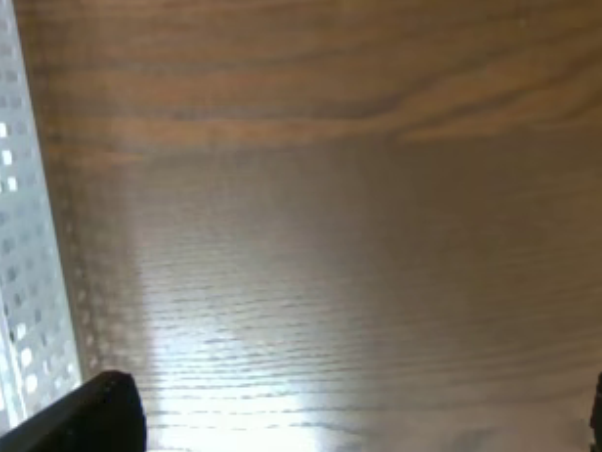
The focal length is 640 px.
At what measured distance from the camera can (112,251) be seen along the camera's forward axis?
0.376 m

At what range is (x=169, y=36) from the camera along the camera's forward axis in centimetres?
35.0

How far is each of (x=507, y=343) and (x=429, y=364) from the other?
49 millimetres

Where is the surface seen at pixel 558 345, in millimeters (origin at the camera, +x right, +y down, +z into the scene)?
(157, 72, 377)

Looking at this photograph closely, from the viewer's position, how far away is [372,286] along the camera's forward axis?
374mm

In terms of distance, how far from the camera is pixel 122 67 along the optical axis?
355mm

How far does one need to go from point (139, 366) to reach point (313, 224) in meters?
0.134

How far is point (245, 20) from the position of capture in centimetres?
34.7

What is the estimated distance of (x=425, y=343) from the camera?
1.247 ft

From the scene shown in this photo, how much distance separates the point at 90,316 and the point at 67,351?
23 millimetres

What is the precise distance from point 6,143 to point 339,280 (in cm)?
18.9

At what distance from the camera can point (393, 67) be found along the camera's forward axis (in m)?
0.348

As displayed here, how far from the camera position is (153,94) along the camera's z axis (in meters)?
0.357

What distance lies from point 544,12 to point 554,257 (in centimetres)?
14.2

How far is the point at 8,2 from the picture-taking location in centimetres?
34.6

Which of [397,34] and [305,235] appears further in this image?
[305,235]

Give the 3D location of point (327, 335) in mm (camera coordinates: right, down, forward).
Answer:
(17, 64, 381)

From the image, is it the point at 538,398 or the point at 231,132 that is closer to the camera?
the point at 231,132

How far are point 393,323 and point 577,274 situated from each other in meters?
0.114

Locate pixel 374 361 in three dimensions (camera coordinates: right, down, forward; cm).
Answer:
(4.5, 8.0, 38.3)
